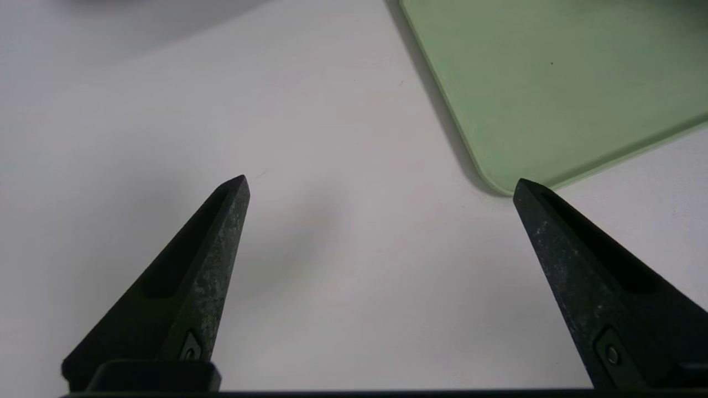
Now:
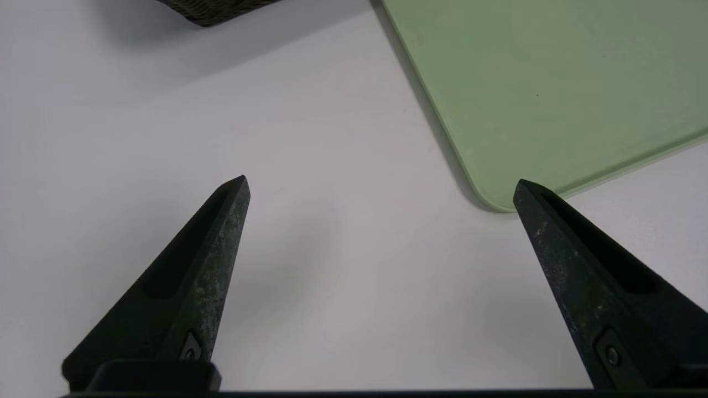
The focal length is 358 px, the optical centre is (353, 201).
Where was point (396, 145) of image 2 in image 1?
[392, 121]
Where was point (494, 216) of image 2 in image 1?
[496, 200]
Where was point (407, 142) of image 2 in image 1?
[405, 118]
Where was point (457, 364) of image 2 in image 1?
[458, 360]
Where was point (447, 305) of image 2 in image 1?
[448, 298]
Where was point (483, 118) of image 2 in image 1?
[490, 89]
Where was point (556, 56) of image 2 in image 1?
[574, 17]
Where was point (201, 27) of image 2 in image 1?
out of view
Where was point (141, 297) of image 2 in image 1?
on the gripper
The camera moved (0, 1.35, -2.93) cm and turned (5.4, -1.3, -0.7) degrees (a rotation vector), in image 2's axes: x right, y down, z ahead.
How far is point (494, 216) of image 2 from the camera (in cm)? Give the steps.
Same point in image 1: (496, 200)
Lens distortion: small
Corrected for the turn = (496, 200) rotated by (-5.4, 1.3, 0.7) degrees = (506, 236)
Parallax in y = 236 - 216 = 20 px
Pixels from centre = 236 - 201 = 35 px
Depth = (focal length × move down - pixels from centre × move ahead) / parallax = (358 × 1.35 - 35 × (-2.93)) / 20 = (483.3 - (-102.55)) / 20 = 585.85 / 20 = 29.3 cm
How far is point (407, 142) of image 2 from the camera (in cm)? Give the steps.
Same point in image 1: (405, 118)
Lens distortion: small
Corrected for the turn = (405, 118) rotated by (-5.4, 1.3, 0.7) degrees = (413, 153)
Parallax in y = 153 - 142 = 11 px
Pixels from centre = 153 - 201 = -48 px
Depth = (focal length × move down - pixels from centre × move ahead) / parallax = (358 × 1.35 - (-48) × (-2.93)) / 11 = (483.3 - 140.64) / 11 = 342.66 / 11 = 31.2 cm
